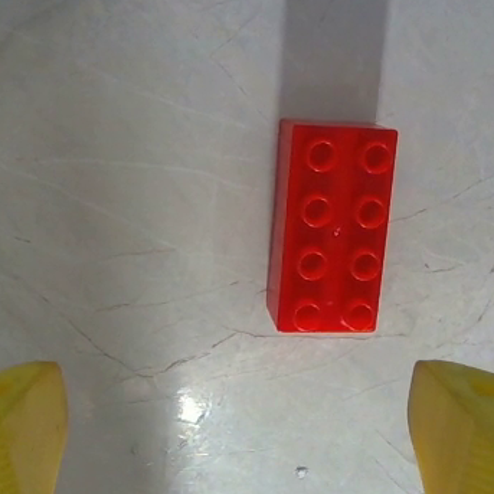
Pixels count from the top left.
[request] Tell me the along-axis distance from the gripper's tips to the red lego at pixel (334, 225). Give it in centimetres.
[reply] 7.4
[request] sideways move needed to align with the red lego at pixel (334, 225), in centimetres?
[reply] 2.9 right
